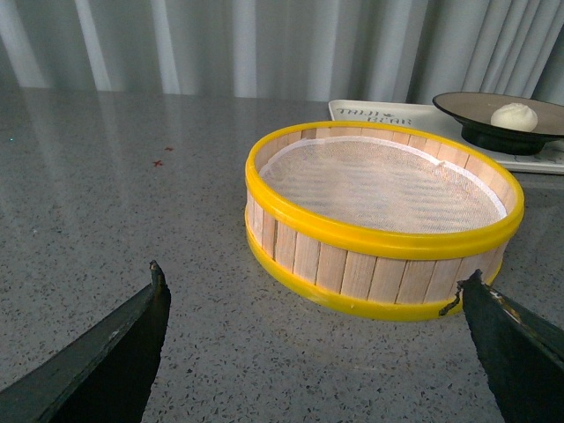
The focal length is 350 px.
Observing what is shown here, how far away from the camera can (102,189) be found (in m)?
0.371

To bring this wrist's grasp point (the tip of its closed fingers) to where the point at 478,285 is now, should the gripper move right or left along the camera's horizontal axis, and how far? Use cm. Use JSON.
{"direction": "right", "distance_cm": 4.4}

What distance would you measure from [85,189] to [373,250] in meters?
0.312

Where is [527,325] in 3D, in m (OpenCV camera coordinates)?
(0.055, 0.024, 0.077)

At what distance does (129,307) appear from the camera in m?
0.082

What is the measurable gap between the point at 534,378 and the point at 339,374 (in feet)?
0.451

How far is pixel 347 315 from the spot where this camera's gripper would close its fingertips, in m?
0.147

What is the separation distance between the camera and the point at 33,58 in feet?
2.233

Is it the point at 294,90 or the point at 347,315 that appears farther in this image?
the point at 294,90

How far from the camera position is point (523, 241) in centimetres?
32.4

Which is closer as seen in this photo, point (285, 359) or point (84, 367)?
point (84, 367)

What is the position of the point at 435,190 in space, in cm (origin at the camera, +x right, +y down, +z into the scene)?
(14.9, -2.5, 33.8)

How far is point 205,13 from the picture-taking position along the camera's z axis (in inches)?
25.98

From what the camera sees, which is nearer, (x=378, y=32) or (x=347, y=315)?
(x=347, y=315)

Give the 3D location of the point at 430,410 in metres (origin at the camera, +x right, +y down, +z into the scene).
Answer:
(0.078, 0.102, 0.184)

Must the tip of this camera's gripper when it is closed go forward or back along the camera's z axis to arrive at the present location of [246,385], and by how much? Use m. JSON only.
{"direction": "forward", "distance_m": 0.089}

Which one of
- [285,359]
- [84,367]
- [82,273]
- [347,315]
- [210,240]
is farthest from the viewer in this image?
[210,240]

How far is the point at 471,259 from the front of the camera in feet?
0.713

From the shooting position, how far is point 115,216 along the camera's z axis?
327 millimetres

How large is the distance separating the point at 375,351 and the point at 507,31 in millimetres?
694

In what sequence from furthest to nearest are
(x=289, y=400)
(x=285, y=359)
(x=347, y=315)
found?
(x=347, y=315) > (x=285, y=359) > (x=289, y=400)

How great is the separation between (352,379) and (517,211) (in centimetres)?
16.2

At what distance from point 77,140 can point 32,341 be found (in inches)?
14.11

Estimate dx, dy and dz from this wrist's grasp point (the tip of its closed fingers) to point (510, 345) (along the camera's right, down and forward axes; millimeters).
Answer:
(44, 8, -21)

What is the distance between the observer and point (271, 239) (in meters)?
0.251

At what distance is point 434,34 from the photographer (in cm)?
67.3

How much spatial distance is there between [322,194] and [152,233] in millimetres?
155
